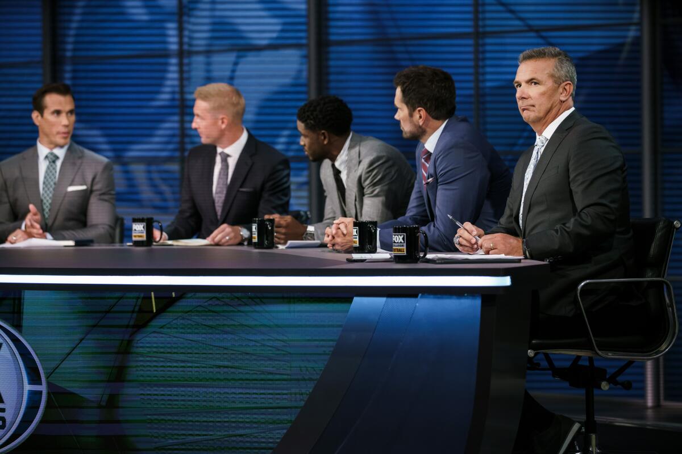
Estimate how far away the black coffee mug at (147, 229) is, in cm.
683.6
